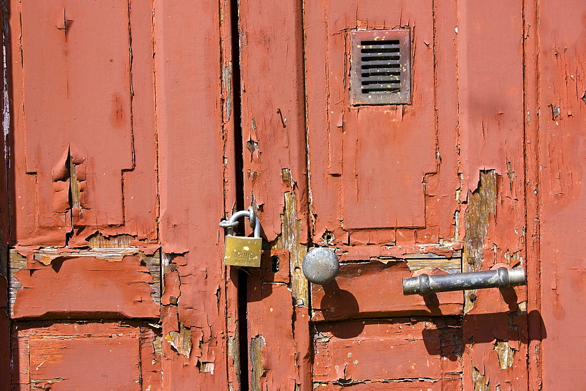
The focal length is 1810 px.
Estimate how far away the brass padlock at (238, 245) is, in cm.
210.2
